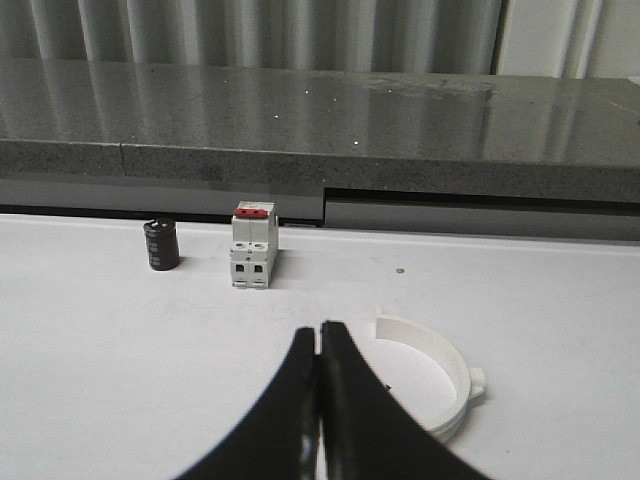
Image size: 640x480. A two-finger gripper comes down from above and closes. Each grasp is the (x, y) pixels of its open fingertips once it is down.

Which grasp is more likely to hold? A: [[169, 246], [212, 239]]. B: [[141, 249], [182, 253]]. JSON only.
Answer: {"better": "B", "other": "finger_hits_object"}

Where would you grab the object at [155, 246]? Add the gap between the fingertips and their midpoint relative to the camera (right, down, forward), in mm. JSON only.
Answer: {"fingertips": [[140, 255], [185, 246]], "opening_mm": 45, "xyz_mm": [-157, 23, 506]}

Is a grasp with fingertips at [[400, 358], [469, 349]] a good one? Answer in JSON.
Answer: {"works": true}

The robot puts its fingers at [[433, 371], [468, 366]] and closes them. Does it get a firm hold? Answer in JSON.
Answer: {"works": true}

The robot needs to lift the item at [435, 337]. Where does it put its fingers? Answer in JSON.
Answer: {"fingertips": [[424, 372], [477, 364]]}

